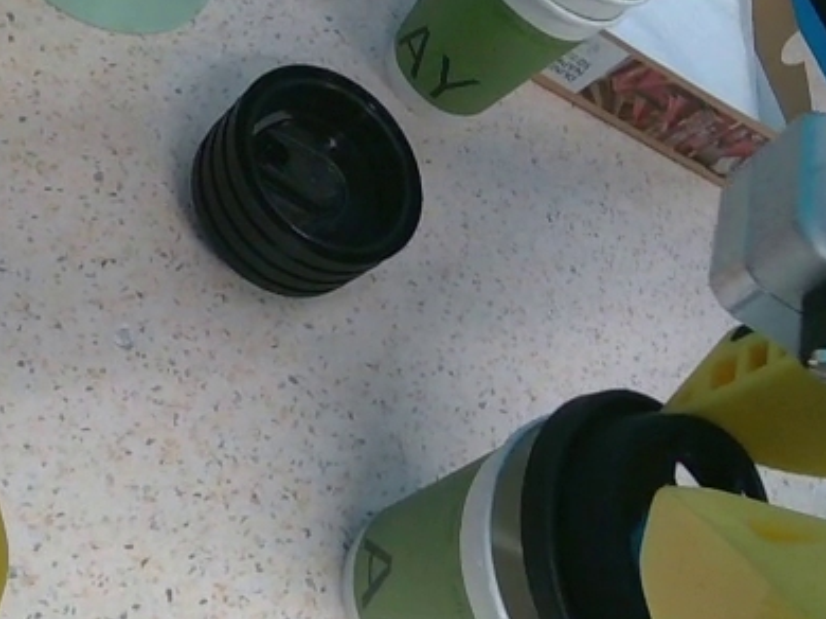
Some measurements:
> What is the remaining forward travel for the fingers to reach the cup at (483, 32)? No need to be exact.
32 centimetres
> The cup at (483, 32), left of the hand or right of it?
Right
